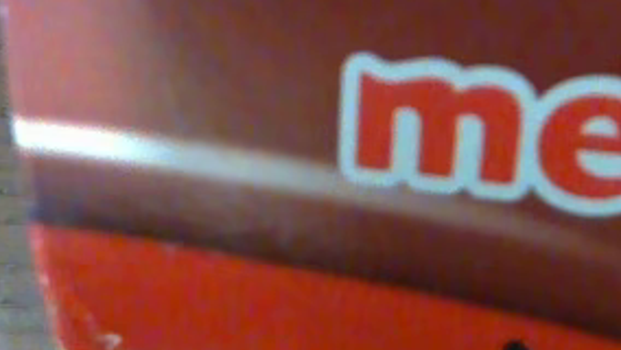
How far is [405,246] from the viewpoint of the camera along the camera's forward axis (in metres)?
0.05

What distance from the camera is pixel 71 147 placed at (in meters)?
0.05

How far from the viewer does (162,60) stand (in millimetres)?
50

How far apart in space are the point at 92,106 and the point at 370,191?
0.063 feet

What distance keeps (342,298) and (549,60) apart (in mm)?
22

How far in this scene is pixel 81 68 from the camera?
0.169 ft

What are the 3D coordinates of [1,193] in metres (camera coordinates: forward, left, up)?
(0.093, 0.035, -0.003)

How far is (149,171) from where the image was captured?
0.05 meters

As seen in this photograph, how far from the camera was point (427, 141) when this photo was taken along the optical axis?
4.7 cm

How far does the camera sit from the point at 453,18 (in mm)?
44

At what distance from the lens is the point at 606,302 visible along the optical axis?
4.6 centimetres

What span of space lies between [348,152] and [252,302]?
1.4 cm

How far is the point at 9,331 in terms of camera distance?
3.92 inches

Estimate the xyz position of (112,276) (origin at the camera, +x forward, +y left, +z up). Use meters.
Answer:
(0.056, 0.014, -0.008)

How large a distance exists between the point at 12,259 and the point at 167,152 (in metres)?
0.05

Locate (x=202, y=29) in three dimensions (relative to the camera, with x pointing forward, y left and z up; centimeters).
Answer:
(4.9, 0.7, 0.9)
